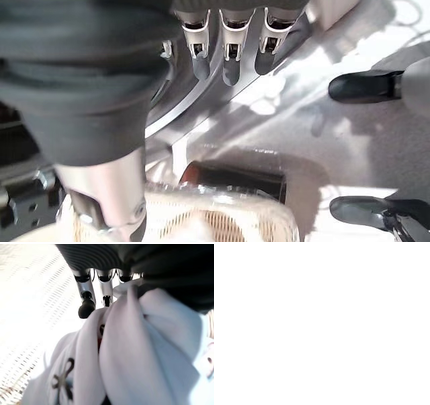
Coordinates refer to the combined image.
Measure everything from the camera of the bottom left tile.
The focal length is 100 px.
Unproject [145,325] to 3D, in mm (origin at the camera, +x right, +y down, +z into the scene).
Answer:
(24, -3, 69)

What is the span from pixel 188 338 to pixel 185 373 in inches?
0.85

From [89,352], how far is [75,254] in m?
0.070

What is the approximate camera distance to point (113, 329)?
78 millimetres

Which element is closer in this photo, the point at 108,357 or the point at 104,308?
the point at 108,357

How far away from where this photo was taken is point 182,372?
0.210ft

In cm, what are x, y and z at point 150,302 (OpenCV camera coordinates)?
(2.7, -1.8, 6.8)

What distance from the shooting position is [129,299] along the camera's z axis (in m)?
0.081

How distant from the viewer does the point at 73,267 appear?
0.286 feet

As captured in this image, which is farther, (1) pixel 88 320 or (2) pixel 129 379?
(1) pixel 88 320

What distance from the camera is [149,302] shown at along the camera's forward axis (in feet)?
0.226

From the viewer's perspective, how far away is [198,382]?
0.215 ft

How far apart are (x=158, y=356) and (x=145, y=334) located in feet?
0.050

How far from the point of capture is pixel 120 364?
67 millimetres

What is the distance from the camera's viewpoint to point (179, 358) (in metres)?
0.066

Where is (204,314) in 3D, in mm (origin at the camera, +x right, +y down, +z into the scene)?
(58, -10, 63)

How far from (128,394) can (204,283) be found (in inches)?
2.77

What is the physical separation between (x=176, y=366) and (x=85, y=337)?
2.57 inches

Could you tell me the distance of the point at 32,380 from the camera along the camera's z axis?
169mm

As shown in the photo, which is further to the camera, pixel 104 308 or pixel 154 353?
pixel 104 308

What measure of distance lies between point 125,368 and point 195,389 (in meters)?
0.045
